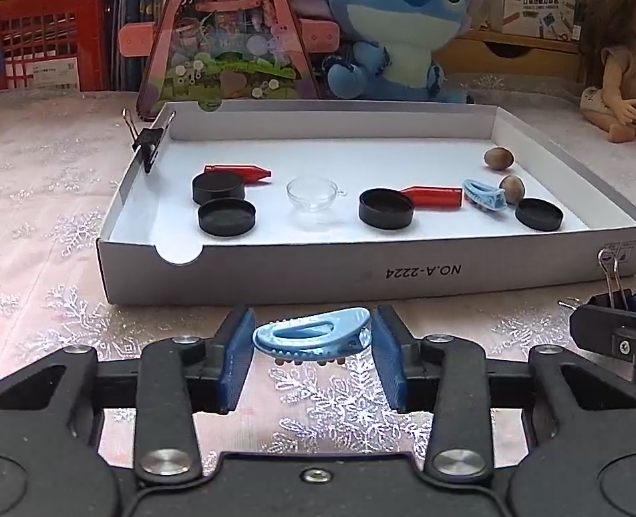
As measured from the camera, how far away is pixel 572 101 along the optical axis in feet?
1.913

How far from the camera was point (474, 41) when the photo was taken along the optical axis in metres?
0.560

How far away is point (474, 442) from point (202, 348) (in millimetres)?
63

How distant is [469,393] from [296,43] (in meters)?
0.430

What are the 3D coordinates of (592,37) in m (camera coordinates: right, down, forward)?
(0.350, -0.268, 0.513)

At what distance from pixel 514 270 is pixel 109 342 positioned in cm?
19.3

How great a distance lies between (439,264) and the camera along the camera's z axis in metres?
0.226

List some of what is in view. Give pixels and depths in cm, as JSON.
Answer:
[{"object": "shallow white cardboard tray", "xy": [373, 268], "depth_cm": 22.1}, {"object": "light blue plastic hair clip", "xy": [313, 336], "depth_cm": 15.2}]

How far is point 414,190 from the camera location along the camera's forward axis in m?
0.312

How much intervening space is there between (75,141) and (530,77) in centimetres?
54.6

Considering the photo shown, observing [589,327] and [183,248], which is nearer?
[589,327]

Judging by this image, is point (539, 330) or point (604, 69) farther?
point (604, 69)

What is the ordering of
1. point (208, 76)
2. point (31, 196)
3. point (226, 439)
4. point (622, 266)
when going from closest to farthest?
point (226, 439), point (622, 266), point (31, 196), point (208, 76)

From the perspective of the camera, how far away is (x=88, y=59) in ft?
1.611

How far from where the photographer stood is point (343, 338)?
15.0 centimetres

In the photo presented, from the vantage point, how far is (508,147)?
0.409 metres

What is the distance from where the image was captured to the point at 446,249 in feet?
0.727

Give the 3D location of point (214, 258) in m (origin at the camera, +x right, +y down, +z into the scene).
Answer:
(-0.044, 0.001, 0.207)
